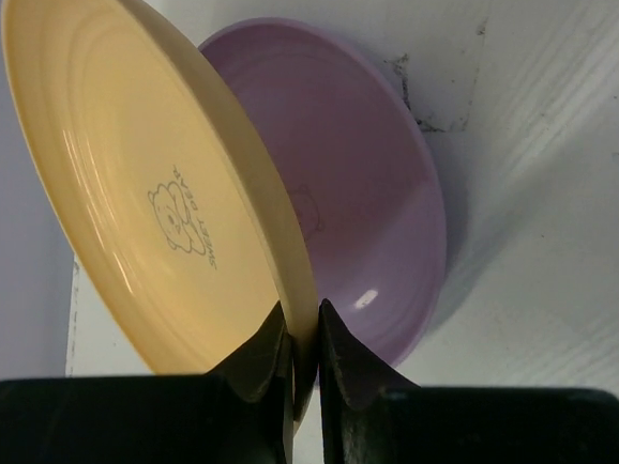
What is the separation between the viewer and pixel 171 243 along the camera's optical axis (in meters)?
0.20

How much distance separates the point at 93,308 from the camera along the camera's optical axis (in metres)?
0.47

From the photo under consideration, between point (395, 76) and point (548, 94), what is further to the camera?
point (395, 76)

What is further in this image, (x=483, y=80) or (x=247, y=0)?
(x=247, y=0)

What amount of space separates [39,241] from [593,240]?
19.95 inches

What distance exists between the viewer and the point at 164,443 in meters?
0.03

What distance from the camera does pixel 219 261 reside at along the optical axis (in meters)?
0.17

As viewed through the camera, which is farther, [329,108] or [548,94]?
[329,108]

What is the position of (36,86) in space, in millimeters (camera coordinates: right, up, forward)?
(-120, 64, 186)

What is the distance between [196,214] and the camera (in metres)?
0.17

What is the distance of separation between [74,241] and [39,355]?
1.568 feet

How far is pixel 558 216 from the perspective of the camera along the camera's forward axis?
164 mm

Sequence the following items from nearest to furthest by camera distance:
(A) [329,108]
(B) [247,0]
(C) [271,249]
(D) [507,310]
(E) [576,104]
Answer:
(C) [271,249], (E) [576,104], (D) [507,310], (A) [329,108], (B) [247,0]

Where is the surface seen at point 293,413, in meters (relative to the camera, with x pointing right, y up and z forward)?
(-0.004, -0.052, 0.119)

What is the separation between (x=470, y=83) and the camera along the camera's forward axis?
17.3 cm

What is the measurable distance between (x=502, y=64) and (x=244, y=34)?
0.399 ft

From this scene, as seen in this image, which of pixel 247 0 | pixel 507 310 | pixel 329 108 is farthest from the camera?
pixel 247 0

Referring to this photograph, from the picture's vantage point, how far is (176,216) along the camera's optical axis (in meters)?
0.18

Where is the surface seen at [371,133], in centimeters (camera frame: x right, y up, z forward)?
(2.9, 4.6, 20.0)

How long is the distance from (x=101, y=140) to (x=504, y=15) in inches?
7.03

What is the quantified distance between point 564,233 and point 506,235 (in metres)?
0.02

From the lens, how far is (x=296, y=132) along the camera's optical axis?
0.740 feet

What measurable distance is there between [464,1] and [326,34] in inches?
2.34
